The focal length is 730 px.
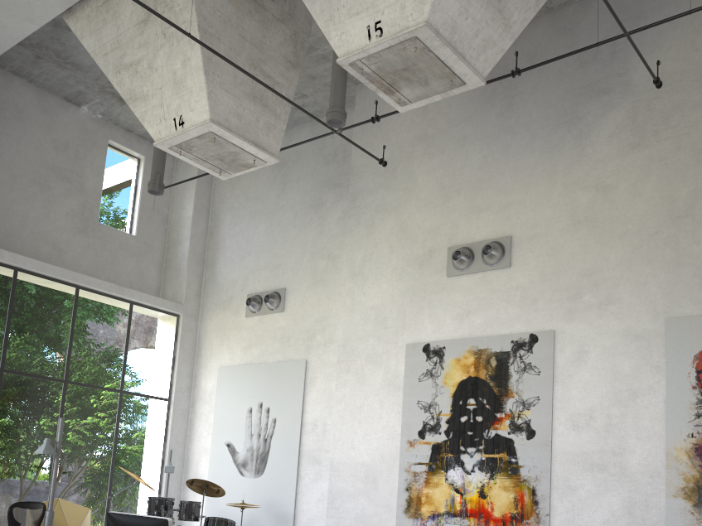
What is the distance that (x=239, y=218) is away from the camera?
15.2m

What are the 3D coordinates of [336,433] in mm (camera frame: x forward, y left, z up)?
(11397, 238, -2716)

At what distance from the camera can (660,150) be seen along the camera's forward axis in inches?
374

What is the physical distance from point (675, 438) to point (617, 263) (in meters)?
2.32

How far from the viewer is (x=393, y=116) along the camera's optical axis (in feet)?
41.3

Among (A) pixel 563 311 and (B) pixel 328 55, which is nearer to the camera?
(A) pixel 563 311

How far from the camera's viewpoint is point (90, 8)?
34.4ft

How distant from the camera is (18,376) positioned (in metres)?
28.1

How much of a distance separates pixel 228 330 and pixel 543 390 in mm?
7052

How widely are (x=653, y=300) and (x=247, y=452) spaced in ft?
24.9

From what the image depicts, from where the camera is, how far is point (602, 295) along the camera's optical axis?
9355mm

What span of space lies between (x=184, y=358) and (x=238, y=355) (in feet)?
4.34

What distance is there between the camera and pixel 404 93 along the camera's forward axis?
8.44m

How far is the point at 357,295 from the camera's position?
39.2 ft

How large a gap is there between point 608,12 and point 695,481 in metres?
6.37

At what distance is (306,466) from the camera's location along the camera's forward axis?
12.2m

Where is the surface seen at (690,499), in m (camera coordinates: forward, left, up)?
(7.92, -3.83, -2.65)

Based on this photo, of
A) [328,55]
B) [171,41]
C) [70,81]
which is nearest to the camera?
[171,41]

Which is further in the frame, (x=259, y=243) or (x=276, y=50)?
(x=259, y=243)

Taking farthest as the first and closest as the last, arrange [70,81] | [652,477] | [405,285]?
[70,81], [405,285], [652,477]

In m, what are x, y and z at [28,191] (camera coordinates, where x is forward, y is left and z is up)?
(13.53, 5.84, 1.26)

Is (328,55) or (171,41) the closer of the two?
(171,41)

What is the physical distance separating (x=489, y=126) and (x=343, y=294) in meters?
3.43
